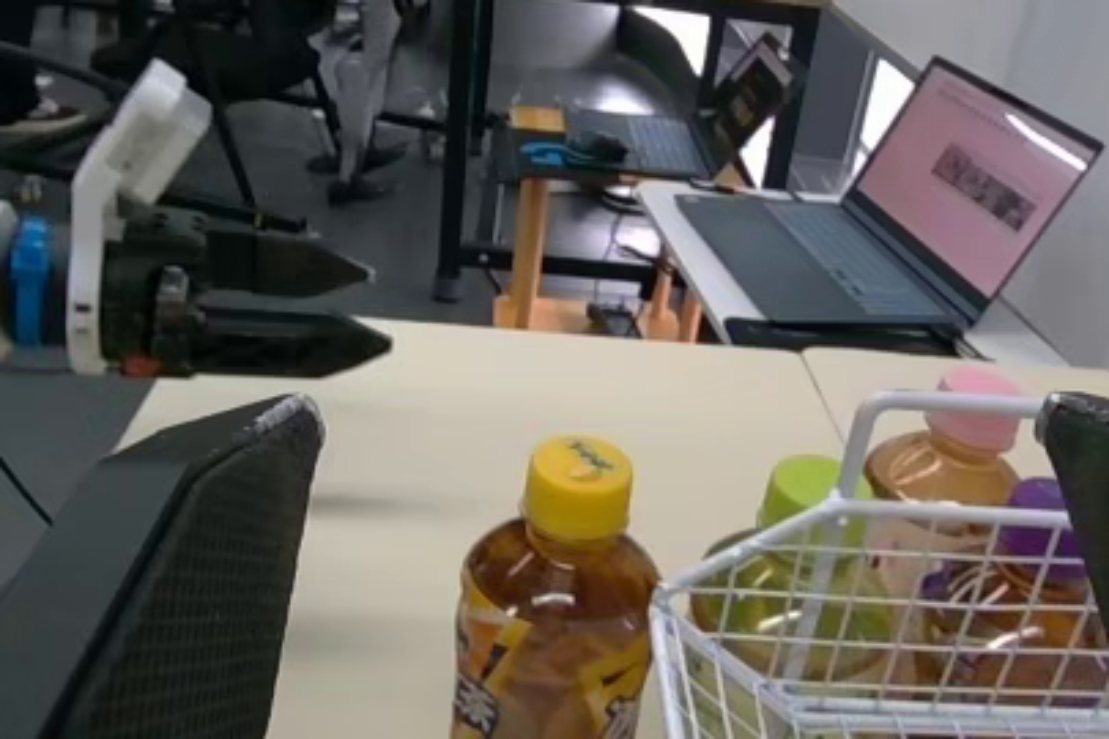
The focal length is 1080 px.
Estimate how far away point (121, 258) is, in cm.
38.2
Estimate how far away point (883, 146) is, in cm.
126.1
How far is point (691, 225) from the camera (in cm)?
121.6
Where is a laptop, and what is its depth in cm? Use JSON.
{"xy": [970, 173], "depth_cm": 114.4}
